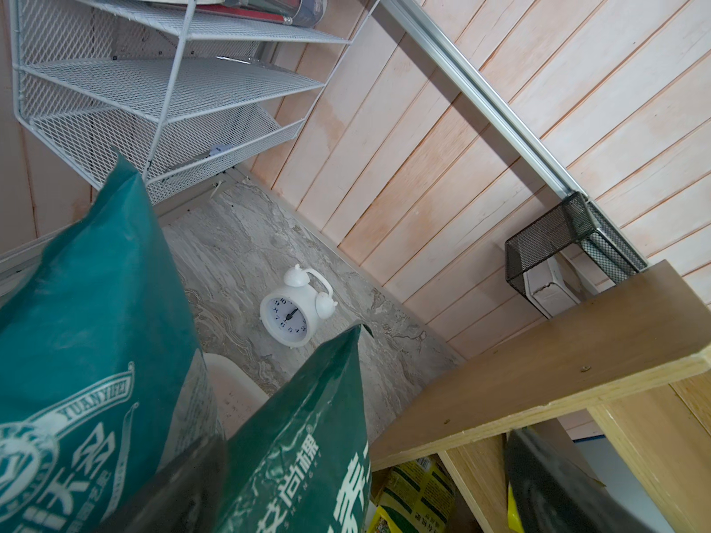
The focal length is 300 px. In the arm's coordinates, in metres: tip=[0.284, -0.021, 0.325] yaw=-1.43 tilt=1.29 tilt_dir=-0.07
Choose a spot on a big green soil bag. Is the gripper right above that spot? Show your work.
Big green soil bag: pixel (62, 369)
Where the gripper would land: (302, 469)
Error right in the picture ≈ -0.091 m
Error up in the picture ≈ 0.021 m
Picture right, in the arm's axes = (cos(yaw), sin(yaw)) = (cos(-1.43), sin(-1.43)) = (0.140, -0.990)
Picture up, in the arm's axes = (-sin(yaw), cos(yaw)) = (0.990, 0.140)
Move = error right × picture right + error up × picture up = -0.091 × (0.140, -0.990) + 0.021 × (0.990, 0.140) = (0.008, 0.093) m
Goal = tip + move = (0.284, -0.021) + (0.008, 0.093) = (0.292, 0.072) m
Length of the move = √(0.008² + 0.093²) = 0.093 m
Lined up (within 0.02 m)? 0.093 ≥ 0.02, so no
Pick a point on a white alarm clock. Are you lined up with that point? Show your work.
White alarm clock: pixel (294, 313)
Where the gripper would land: (302, 469)
Error right in the picture ≈ 0.056 m (measured parallel to the ground, though from here the point appears left of the landing spot)
Error up in the picture ≈ 0.219 m
Picture right, in the arm's axes = (cos(yaw), sin(yaw)) = (cos(-1.43), sin(-1.43)) = (0.140, -0.990)
Picture up, in the arm's axes = (-sin(yaw), cos(yaw)) = (0.990, 0.140)
Move = error right × picture right + error up × picture up = 0.056 × (0.140, -0.990) + 0.219 × (0.990, 0.140) = (0.225, -0.025) m
Goal = tip + move = (0.284, -0.021) + (0.225, -0.025) = (0.509, -0.046) m
Length of the move = √(0.225² + (-0.025)²) = 0.226 m
Lined up (within 0.02 m)? 0.226 ≥ 0.02, so no
